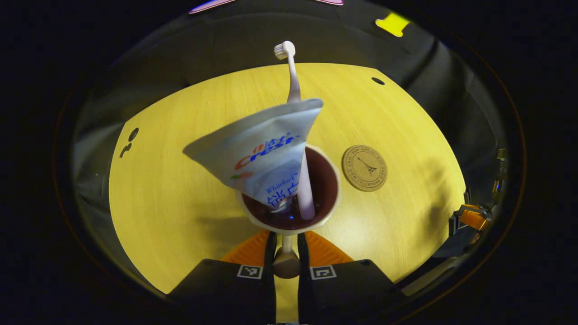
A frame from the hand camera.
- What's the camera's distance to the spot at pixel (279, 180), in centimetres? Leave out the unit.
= 7.4
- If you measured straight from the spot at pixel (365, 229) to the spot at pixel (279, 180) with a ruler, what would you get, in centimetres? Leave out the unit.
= 18.2
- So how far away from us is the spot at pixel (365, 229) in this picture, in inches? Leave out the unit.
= 6.7
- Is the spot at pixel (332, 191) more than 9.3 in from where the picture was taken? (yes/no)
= no
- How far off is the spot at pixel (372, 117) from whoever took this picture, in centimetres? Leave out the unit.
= 26.6
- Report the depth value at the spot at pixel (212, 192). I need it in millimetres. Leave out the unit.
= 189
